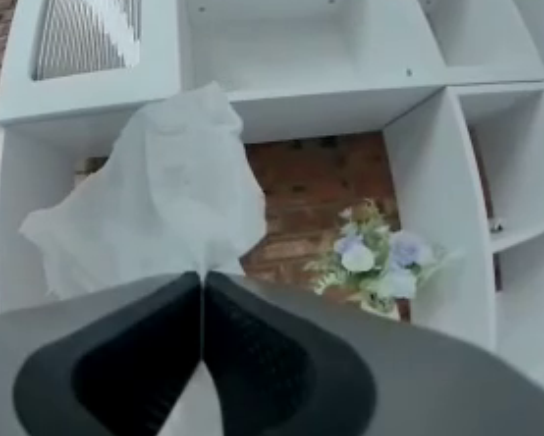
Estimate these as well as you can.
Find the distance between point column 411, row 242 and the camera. 44.6 cm
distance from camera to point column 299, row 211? 67.7 cm
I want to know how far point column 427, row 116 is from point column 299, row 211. 32.3 cm
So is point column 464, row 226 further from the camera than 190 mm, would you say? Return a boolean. true
